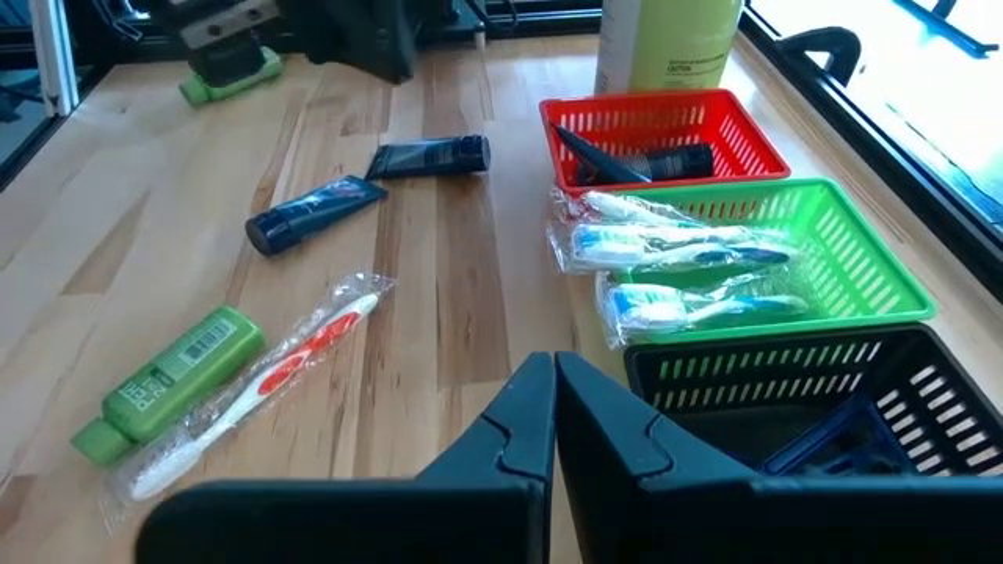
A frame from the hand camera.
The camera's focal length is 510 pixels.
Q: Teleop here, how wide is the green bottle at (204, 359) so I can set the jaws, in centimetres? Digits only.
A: 3.4
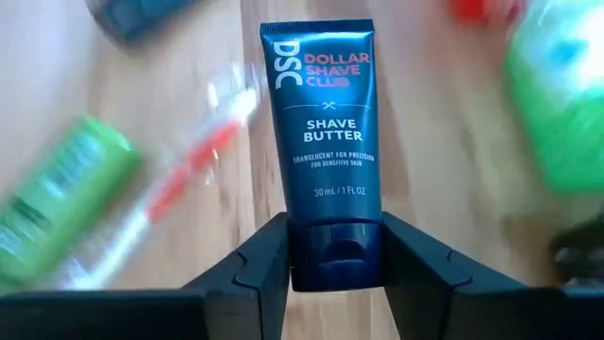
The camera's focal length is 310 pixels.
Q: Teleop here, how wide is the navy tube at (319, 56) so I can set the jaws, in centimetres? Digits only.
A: 3.1
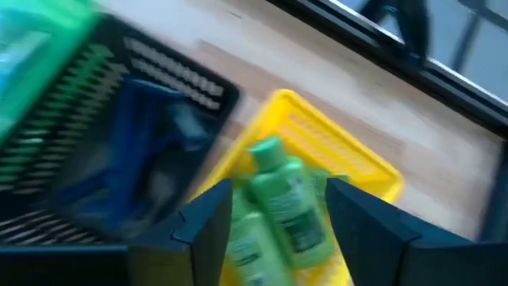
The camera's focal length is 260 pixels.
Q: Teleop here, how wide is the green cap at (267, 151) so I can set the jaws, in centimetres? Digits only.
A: 1.9
